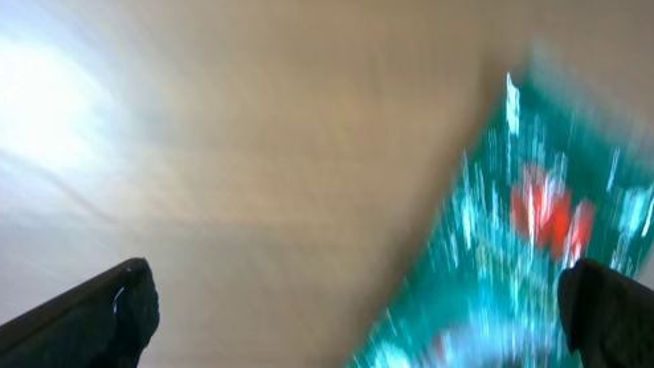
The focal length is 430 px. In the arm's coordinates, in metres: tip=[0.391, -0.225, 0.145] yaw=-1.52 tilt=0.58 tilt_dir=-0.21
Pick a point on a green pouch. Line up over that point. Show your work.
Green pouch: at (573, 189)
Where the gripper would land: (319, 216)
Offset right in the picture ≈ 0.149 m
Offset up in the picture ≈ 0.016 m
Picture right, in the arm's axes = (cos(yaw), sin(yaw)) = (cos(-1.52), sin(-1.52)) = (0.051, -0.999)
Picture up, in the arm's axes = (-sin(yaw), cos(yaw)) = (0.999, 0.051)
Move = offset right × picture right + offset up × picture up = 0.149 × (0.051, -0.999) + 0.016 × (0.999, 0.051) = (0.024, -0.148) m
New position = tip + move = (0.391, -0.225) + (0.024, -0.148) = (0.415, -0.373) m
Distance to move = √(0.024² + (-0.148)²) = 0.150 m
Lined up already (within 0.02 m)? 0.150 ≥ 0.02, so no
